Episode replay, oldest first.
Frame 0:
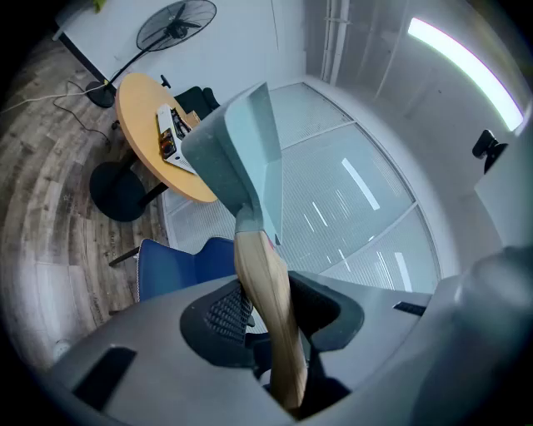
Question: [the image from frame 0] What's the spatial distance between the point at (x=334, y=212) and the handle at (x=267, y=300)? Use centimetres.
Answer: Roughly 94.6 cm.

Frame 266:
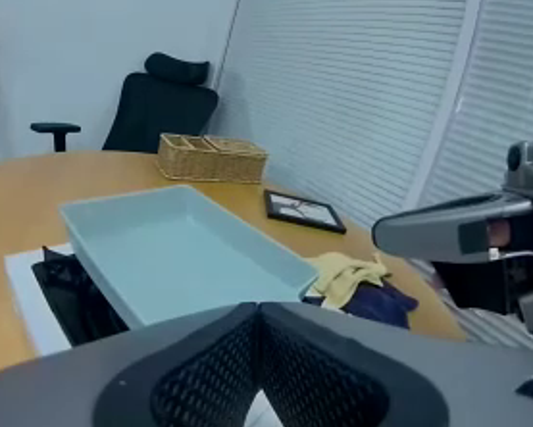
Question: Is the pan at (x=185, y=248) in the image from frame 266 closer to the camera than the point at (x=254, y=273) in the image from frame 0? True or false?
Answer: False.

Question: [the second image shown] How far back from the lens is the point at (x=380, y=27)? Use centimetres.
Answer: Roughly 67.5 cm.

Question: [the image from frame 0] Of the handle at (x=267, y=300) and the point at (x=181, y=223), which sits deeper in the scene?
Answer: The point at (x=181, y=223).

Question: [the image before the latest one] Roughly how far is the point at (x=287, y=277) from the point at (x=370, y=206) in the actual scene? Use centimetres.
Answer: Roughly 109.1 cm.

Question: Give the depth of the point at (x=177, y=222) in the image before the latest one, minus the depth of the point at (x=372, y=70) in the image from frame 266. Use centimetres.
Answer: 33.6 cm.

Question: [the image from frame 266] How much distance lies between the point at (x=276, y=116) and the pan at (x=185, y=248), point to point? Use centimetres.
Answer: Roughly 85.4 cm.

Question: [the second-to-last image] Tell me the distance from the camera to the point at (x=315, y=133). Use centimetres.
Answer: Roughly 107.1 cm.

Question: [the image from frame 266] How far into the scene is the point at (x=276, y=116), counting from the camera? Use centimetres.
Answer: Roughly 103.7 cm.

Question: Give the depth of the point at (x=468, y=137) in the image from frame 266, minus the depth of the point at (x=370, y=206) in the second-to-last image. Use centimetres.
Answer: -27.3 cm.

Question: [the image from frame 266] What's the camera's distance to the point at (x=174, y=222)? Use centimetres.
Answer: Roughly 32.3 cm.

